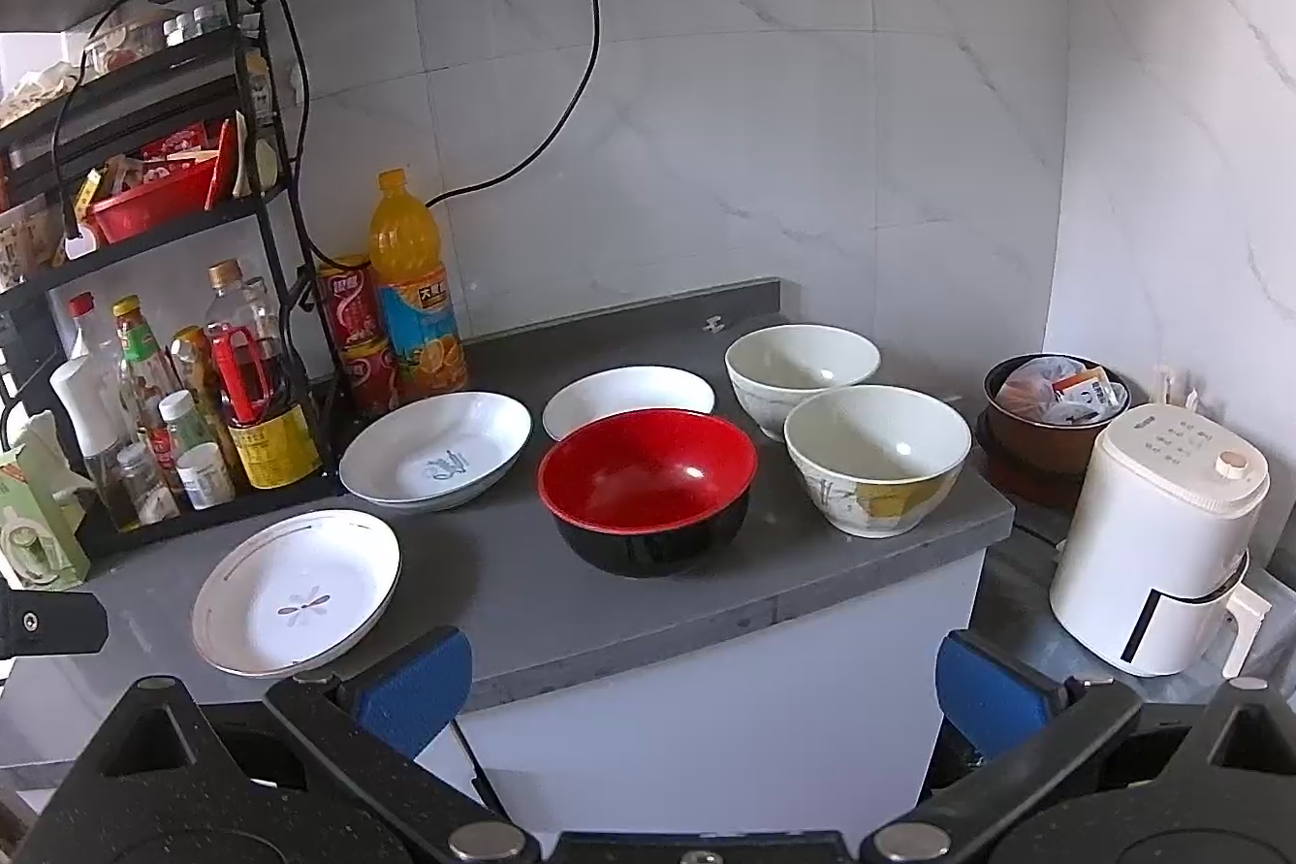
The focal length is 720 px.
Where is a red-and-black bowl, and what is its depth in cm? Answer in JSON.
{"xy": [648, 491], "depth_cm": 59.8}
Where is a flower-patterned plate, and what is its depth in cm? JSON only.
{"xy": [297, 591], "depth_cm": 53.6}
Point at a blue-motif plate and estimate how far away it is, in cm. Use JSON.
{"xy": [435, 450], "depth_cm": 72.1}
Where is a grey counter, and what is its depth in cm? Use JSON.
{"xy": [508, 586], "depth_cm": 54.8}
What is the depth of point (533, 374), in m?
0.861
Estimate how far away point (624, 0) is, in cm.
71.3
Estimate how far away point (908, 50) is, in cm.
85.8
